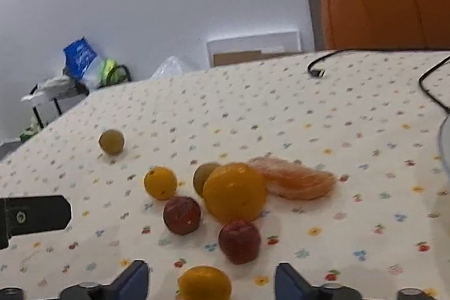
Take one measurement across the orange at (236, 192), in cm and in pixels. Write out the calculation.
Physical size ≈ 3.9 cm
Edges: (203, 195), (266, 190)
Apparent size = √((266 − 203)² + (195 − 190)²) = 63 px
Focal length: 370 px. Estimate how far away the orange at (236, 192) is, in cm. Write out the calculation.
Distance from the camera = focal length × physical size ÷ apparent size = 370 × 3.9 ÷ 63 = 22.9 cm
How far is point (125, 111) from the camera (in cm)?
47.2
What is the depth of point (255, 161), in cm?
25.0
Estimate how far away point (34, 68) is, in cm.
208.3
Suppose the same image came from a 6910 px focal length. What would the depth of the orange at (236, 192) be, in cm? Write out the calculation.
Distance from the camera = focal length × physical size ÷ apparent size = 6910 × 3.9 ÷ 63 = 427.8 cm
